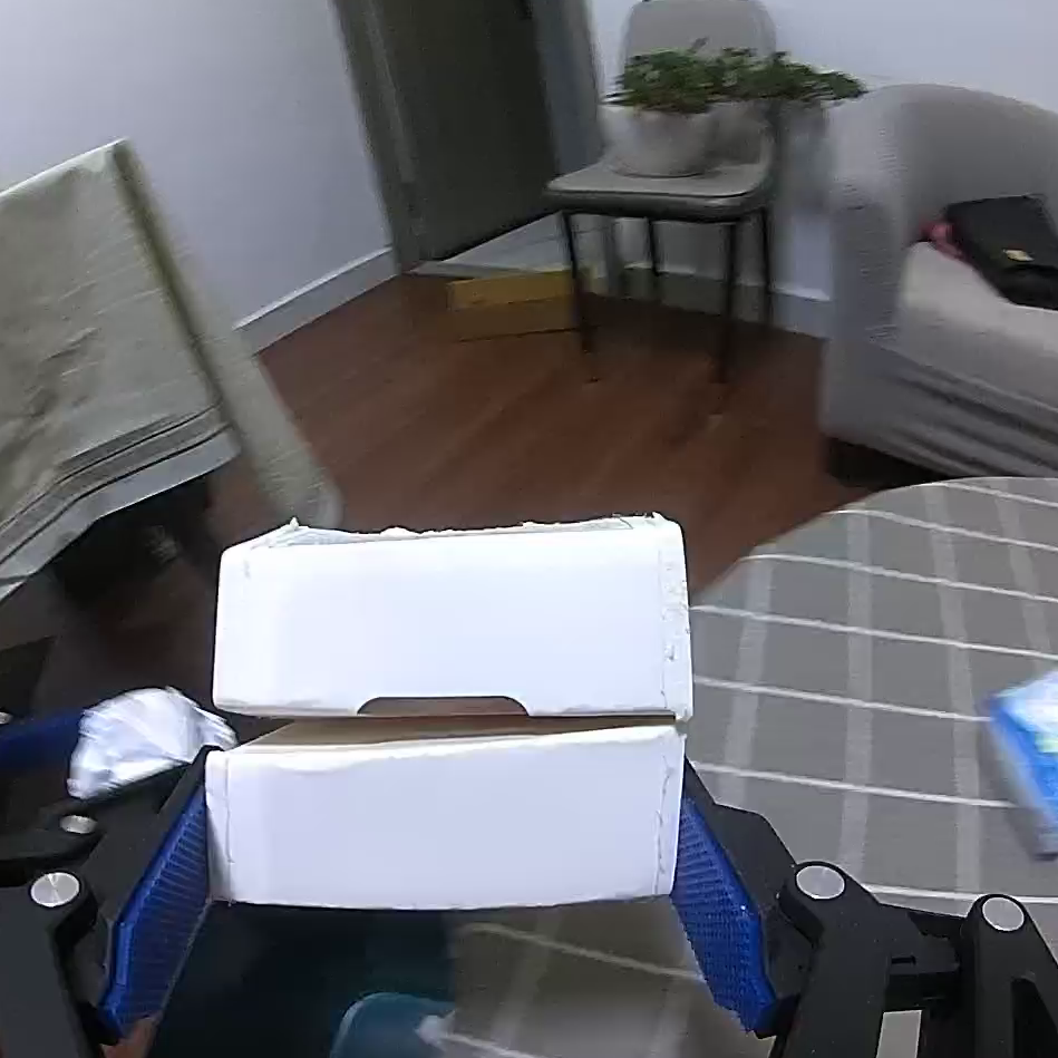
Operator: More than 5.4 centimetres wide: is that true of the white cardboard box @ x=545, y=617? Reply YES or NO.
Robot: NO.
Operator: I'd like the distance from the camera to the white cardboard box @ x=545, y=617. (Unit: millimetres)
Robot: 100 millimetres.
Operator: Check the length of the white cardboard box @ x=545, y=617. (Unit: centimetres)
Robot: 7.4 centimetres.
